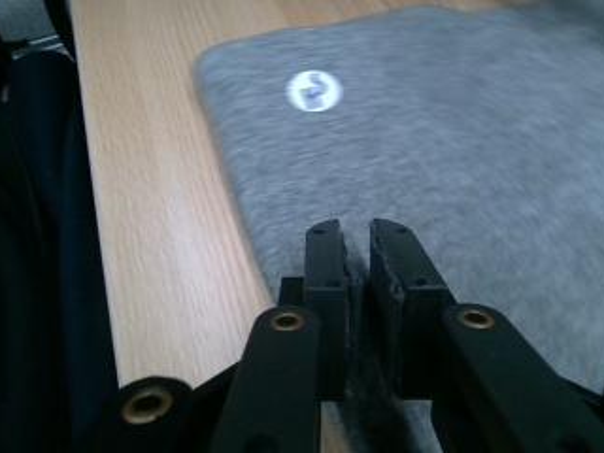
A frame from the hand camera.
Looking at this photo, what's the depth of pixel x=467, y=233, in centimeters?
~15.7 cm
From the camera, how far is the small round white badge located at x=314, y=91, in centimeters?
~19.9 cm
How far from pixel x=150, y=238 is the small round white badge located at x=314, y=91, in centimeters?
~10.2 cm
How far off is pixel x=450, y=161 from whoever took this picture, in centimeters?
~17.7 cm
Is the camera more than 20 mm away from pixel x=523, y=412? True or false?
true
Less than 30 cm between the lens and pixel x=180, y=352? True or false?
true
